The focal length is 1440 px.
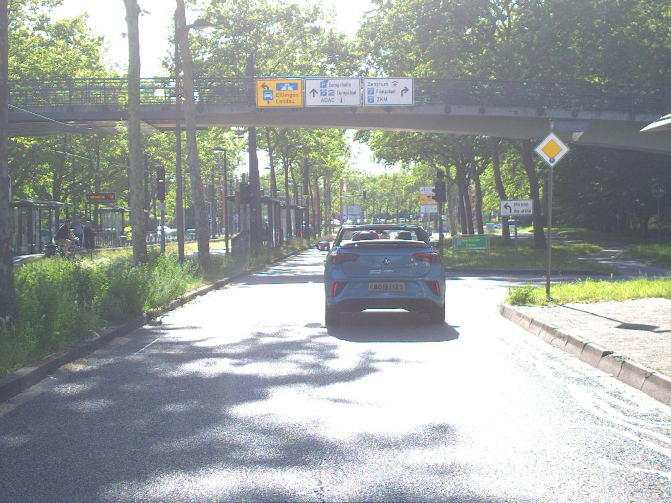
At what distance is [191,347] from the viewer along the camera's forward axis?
17.3 metres

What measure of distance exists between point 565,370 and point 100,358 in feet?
16.9

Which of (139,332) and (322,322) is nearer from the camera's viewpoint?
(139,332)

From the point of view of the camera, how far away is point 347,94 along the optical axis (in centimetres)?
5082

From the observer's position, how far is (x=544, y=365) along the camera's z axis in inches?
599

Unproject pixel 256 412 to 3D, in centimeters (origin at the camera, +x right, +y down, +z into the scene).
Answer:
(-63, 127, 1144)

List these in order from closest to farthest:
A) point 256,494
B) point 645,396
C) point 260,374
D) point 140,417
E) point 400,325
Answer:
point 256,494, point 140,417, point 645,396, point 260,374, point 400,325

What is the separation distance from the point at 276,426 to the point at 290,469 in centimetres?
178

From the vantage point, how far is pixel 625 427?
10.7m

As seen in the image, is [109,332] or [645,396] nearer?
[645,396]

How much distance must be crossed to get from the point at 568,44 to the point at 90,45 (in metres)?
21.4

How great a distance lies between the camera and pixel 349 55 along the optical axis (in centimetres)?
6089

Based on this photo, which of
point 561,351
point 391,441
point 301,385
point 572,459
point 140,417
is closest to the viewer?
point 572,459

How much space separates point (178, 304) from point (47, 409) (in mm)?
10515

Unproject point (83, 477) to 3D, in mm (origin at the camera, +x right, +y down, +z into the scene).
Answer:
(-1506, 1341, 8583)

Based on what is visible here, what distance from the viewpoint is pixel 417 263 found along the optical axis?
65.6ft

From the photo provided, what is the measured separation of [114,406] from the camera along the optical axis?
11746mm

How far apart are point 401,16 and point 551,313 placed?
46.9 m

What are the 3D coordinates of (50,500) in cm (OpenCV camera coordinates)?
(-155, 135, 782)

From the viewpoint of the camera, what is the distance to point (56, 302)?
15692 millimetres

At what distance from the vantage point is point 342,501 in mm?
7840

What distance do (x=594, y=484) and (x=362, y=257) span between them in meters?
11.8

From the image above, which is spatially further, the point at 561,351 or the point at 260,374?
the point at 561,351
